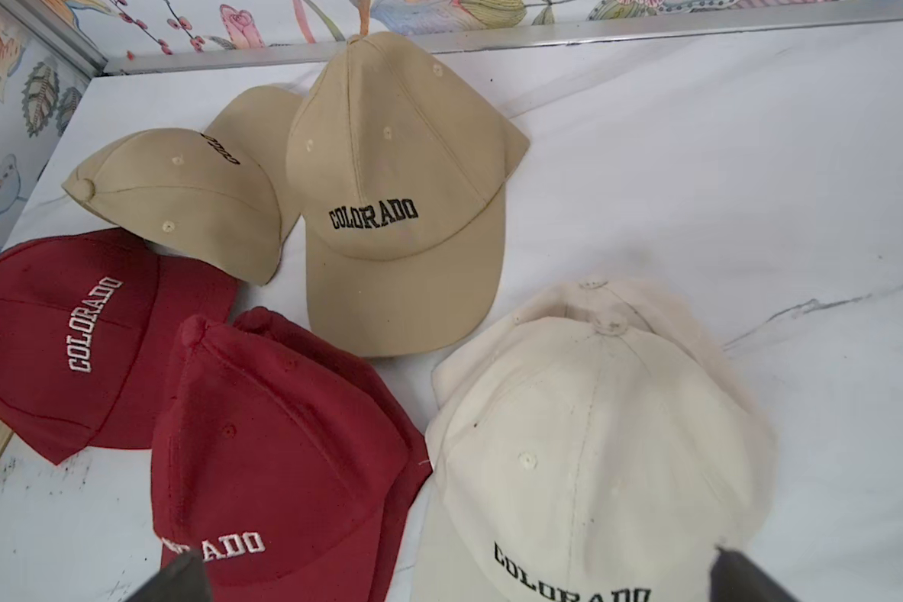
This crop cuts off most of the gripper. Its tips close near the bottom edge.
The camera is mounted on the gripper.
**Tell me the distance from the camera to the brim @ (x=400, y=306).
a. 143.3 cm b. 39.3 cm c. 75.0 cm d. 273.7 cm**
b

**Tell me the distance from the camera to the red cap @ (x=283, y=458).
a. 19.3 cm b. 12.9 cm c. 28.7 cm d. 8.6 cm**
c

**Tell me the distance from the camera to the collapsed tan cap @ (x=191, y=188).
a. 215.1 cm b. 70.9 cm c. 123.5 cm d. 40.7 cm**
d

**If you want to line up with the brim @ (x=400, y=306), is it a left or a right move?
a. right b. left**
b

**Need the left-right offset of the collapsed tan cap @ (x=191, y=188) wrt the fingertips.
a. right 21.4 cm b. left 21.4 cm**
b

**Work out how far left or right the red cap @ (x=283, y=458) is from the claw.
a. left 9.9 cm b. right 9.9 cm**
a

